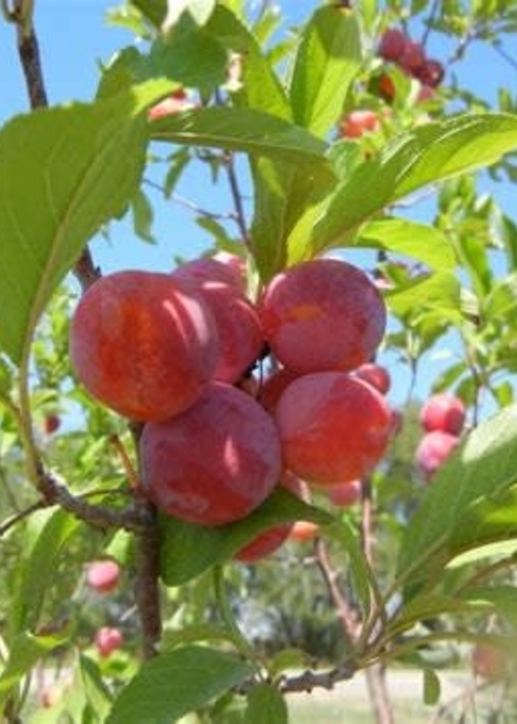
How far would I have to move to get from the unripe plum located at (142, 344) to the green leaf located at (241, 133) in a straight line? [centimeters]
Best guess: 4.8 centimeters.

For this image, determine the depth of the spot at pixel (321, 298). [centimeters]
I'd estimate 39.8 centimeters.

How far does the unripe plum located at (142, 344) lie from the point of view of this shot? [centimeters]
Estimated at 36.7 centimeters.

